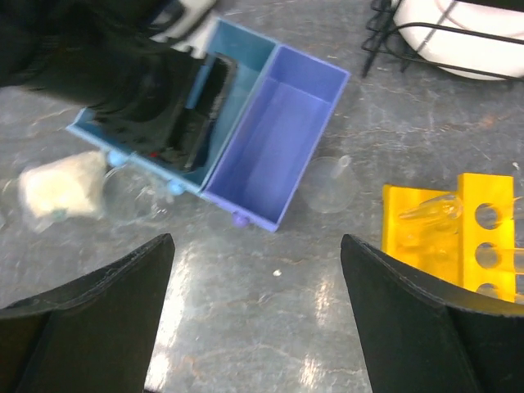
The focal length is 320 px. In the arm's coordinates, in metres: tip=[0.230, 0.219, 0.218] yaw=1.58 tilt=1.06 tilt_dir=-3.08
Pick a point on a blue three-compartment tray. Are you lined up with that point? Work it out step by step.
Blue three-compartment tray: at (282, 98)
Going straight down, the gripper lands at: (275, 252)
Error right in the picture ≈ 0.012 m
Error up in the picture ≈ 0.179 m
Picture right, in the arm's axes = (cos(yaw), sin(yaw)) = (cos(1.58), sin(1.58)) = (-0.009, 1.000)
Picture up, in the arm's axes = (-sin(yaw), cos(yaw)) = (-1.000, -0.009)
Move = error right × picture right + error up × picture up = 0.012 × (-0.009, 1.000) + 0.179 × (-1.000, -0.009) = (-0.179, 0.010) m
Goal = tip + move = (0.230, 0.219) + (-0.179, 0.010) = (0.051, 0.229) m
Length of the move = √((-0.179)² + 0.010²) = 0.179 m
Lined up (within 0.02 m)? 0.179 ≥ 0.02, so no
